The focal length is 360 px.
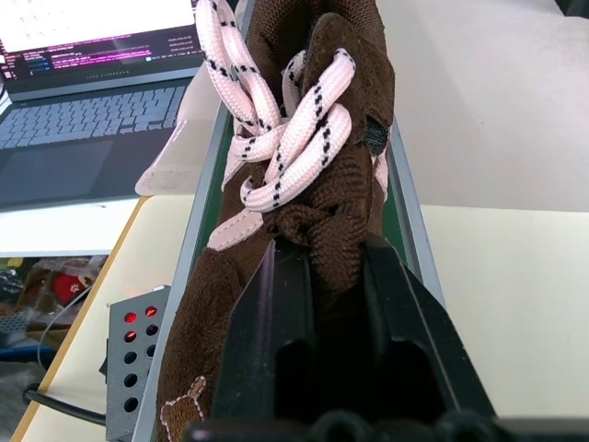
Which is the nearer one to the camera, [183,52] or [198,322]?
[198,322]

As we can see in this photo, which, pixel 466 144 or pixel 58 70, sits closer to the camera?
pixel 466 144

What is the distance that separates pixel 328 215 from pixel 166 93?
44.7cm

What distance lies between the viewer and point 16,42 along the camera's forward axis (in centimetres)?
45.0

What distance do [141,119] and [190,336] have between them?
41.1 centimetres

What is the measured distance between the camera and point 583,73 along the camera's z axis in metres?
0.292

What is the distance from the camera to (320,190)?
0.253 ft

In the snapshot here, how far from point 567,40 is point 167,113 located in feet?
1.383

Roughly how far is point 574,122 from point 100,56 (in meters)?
0.505

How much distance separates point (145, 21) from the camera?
42.4 centimetres

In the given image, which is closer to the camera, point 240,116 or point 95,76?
point 240,116

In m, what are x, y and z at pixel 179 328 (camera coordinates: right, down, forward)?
(-0.031, 0.029, 0.098)

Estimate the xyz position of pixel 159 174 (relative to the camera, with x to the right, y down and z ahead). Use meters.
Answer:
(-0.094, -0.034, 0.253)

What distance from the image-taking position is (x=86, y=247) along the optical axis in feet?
1.113

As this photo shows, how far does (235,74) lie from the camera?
8.9 cm

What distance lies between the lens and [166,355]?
0.313 feet

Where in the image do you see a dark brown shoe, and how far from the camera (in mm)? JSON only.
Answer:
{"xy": [342, 195], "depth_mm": 76}

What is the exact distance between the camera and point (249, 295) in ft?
0.221
